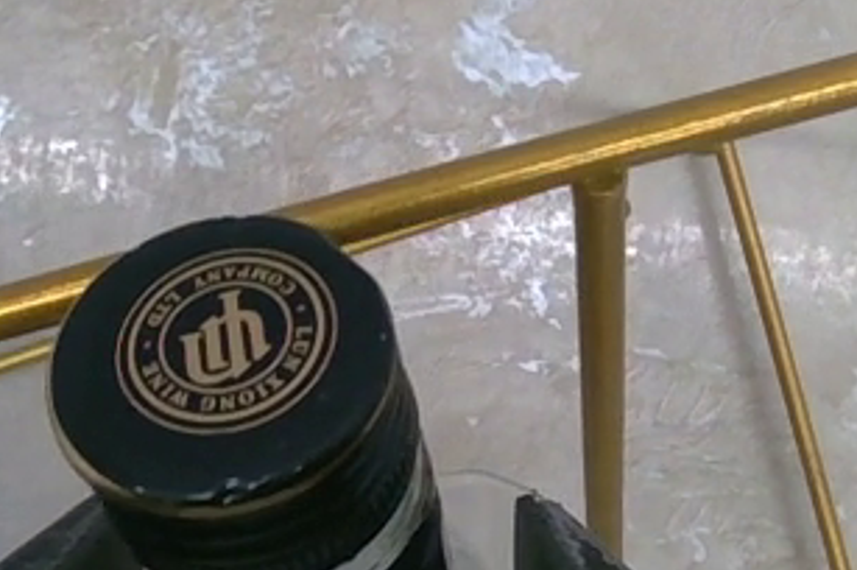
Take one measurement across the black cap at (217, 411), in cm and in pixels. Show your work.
Real span ~ 2.7 cm
Edge pixels: (64, 451), (399, 364)
Apparent span = sqrt((399 - 64)**2 + (451 - 364)**2) = 346 px
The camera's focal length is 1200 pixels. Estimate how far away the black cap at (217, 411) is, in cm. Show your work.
Depth = focal length * real span / apparent span = 1200 * 2.7 / 346 = 9.4 cm
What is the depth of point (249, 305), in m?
0.097
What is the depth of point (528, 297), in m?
0.323
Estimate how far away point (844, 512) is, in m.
0.334
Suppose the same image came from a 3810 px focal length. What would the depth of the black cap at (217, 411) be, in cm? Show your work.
Depth = focal length * real span / apparent span = 3810 * 2.7 / 346 = 29.7 cm
